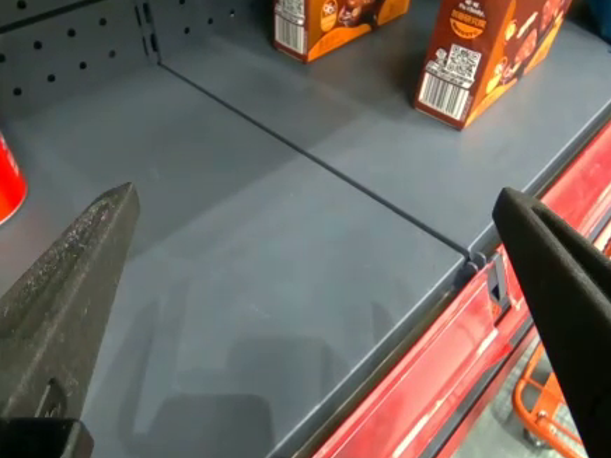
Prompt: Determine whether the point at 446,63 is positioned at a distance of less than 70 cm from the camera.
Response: Yep

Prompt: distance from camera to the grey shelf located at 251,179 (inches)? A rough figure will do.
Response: Approximately 11 in

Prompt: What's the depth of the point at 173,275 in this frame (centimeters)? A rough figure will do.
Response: Approximately 23 cm

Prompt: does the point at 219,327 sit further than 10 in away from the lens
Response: Nope

